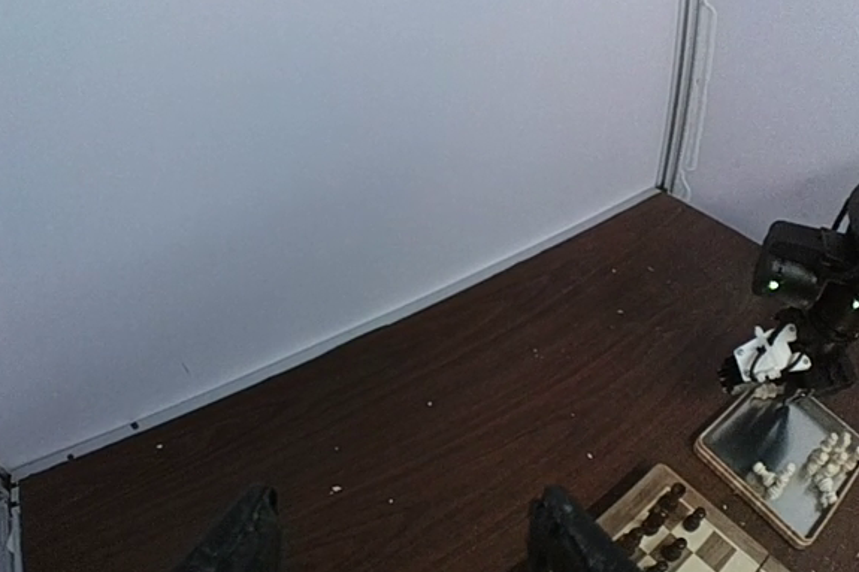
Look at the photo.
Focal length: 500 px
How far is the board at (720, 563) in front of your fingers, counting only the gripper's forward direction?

11.3 centimetres along the approach axis.

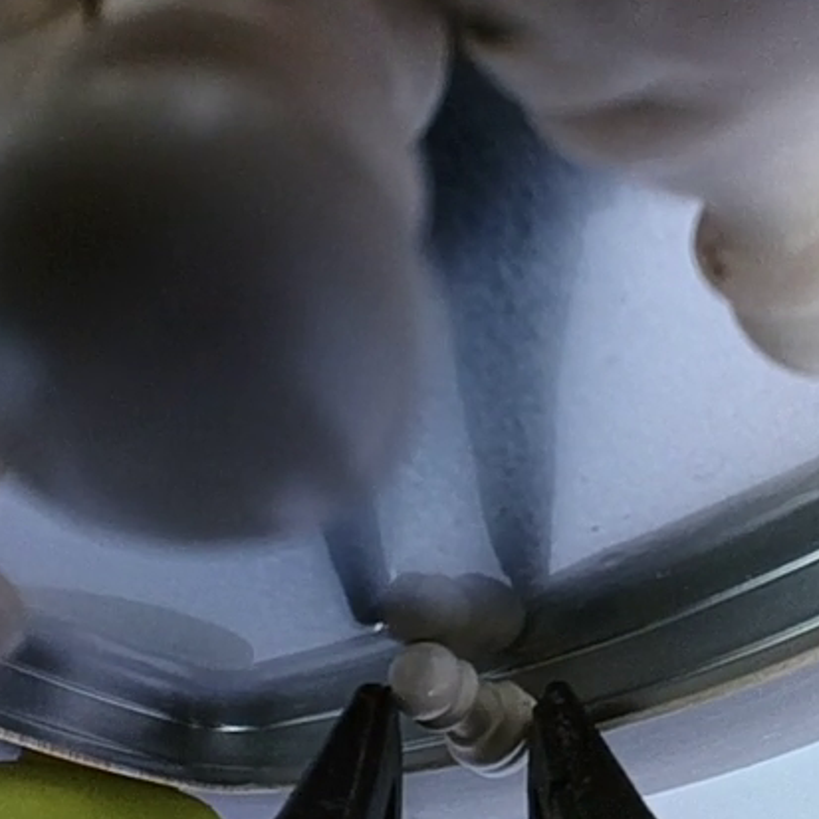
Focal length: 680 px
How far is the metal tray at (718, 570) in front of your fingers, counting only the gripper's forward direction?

0.8 centimetres along the approach axis.

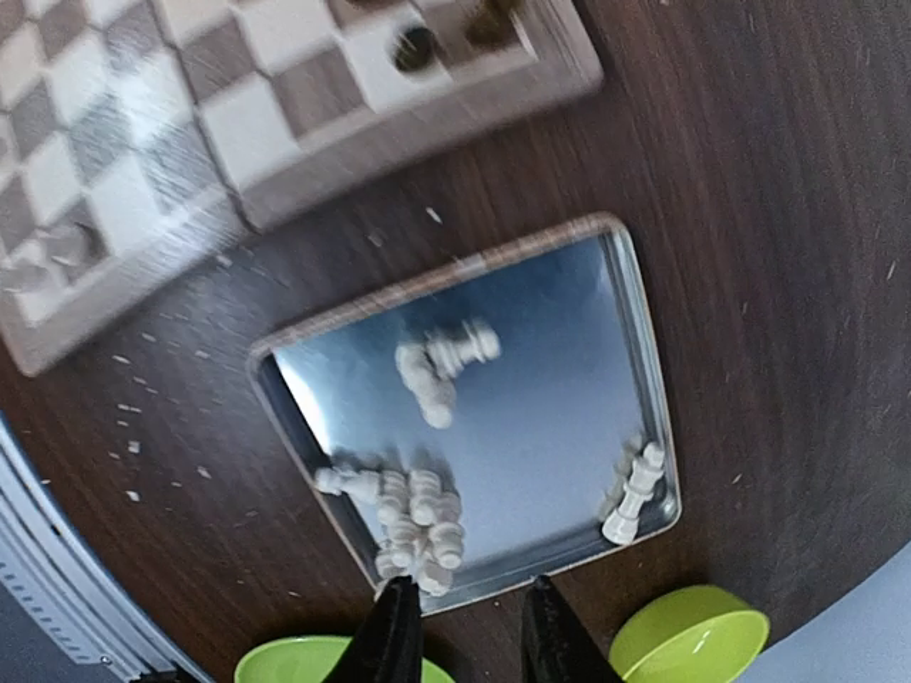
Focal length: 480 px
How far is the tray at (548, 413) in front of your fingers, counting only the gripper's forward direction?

12.6 centimetres along the approach axis.

